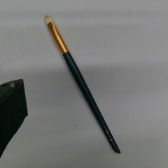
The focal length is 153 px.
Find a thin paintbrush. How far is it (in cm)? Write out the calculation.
Position in the image: (82, 84)
Edges: (45, 16), (118, 152)
Span in pixels = √((118 − 45)² + (152 − 16)²) = 154 px
Actual span ≈ 15.6 cm
Distance from the camera = focal length × actual span ÷ span in pixels = 153 × 15.6 ÷ 154 = 15.5 cm
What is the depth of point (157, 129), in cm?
15.9
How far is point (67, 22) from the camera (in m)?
0.159
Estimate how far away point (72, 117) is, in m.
0.147
